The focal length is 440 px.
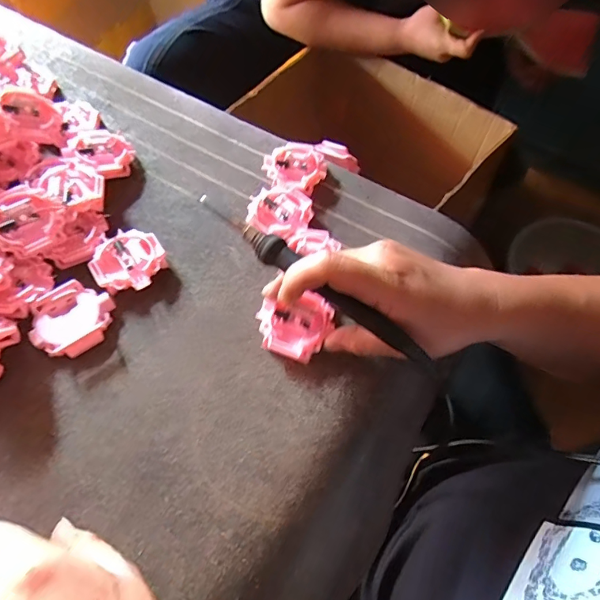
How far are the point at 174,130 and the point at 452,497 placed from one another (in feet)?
1.387

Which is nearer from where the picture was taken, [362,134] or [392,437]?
[392,437]

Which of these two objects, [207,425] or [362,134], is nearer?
[207,425]

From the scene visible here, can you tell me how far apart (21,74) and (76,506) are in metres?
0.392

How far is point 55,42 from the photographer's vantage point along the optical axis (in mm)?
498

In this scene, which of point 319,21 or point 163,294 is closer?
point 163,294

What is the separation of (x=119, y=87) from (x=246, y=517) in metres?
0.427

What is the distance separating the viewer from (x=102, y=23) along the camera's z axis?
3.455ft

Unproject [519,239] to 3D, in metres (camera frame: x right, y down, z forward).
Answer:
(0.557, -0.154, 1.094)

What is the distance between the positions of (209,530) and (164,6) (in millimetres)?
1678

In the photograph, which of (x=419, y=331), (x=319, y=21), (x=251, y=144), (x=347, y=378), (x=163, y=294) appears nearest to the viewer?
(x=419, y=331)

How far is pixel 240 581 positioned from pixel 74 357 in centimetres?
18.4

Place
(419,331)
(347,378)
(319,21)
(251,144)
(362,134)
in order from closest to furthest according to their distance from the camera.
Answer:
(419,331) → (347,378) → (251,144) → (319,21) → (362,134)

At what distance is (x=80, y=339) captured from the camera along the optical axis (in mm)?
323

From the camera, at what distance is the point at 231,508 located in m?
0.279

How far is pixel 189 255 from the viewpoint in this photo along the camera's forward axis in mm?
367

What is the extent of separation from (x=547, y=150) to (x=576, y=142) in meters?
0.081

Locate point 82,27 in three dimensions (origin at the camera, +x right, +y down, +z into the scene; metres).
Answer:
(-0.488, -0.614, 1.015)

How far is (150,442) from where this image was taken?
299 mm

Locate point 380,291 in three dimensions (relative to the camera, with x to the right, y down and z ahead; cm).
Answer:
(4.8, -0.5, 26.5)

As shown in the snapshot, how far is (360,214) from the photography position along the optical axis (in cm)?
38.3

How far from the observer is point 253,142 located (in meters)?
0.427

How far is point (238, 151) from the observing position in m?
0.422
